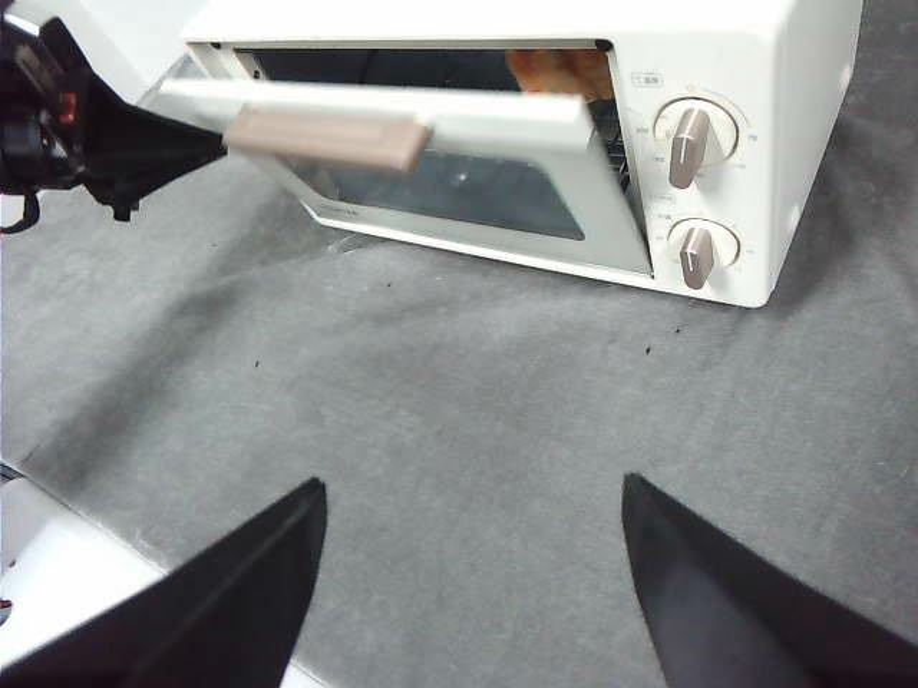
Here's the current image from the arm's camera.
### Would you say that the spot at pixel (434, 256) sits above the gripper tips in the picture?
yes

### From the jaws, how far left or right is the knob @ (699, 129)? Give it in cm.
right: 9.6 cm

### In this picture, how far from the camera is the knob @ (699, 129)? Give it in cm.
27.3 cm

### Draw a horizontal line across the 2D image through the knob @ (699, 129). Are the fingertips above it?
no

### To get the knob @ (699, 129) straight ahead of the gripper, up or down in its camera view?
up

